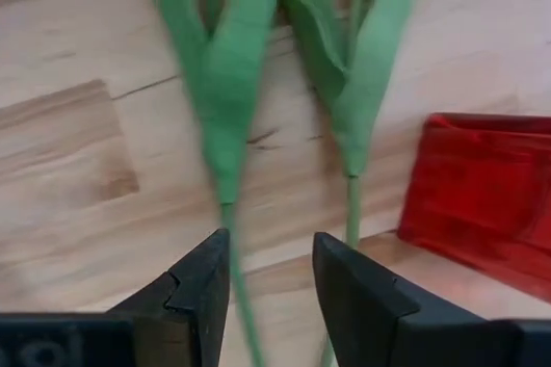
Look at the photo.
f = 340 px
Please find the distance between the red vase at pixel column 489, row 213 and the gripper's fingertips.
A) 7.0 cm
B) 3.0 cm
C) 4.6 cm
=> A
